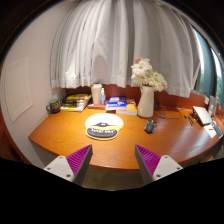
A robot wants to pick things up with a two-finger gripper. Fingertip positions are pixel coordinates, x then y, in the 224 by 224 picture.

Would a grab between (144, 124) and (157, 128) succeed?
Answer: Yes

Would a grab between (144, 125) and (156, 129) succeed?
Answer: Yes

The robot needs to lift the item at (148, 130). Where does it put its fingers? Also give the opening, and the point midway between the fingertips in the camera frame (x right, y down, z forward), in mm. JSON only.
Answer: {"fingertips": [[144, 124], [156, 129]], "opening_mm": 80, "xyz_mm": [227, 92, 477]}

